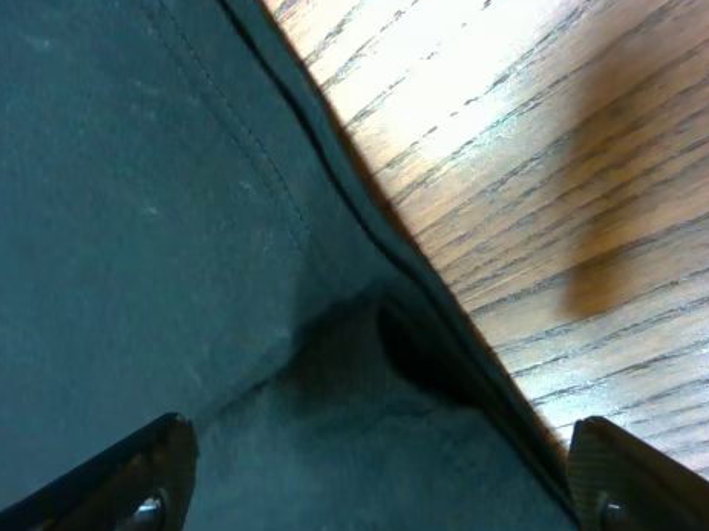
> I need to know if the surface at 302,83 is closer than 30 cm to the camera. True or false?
true
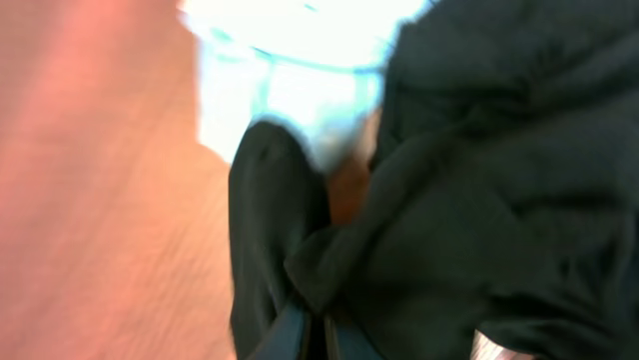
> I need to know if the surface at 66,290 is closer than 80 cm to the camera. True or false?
true
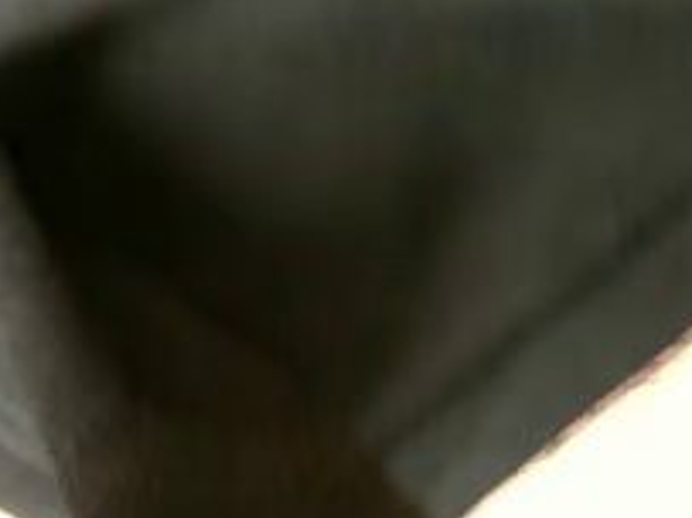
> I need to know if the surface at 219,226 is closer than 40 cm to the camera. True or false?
true
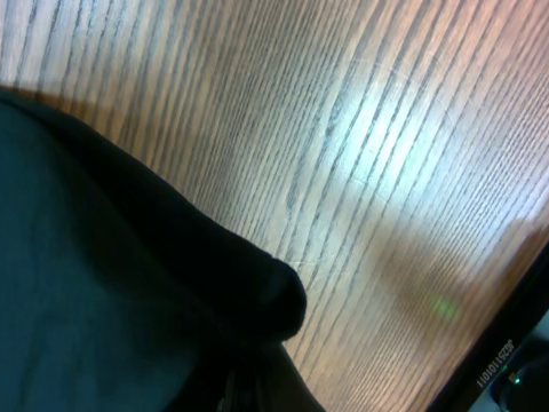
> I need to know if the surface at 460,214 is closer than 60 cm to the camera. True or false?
true
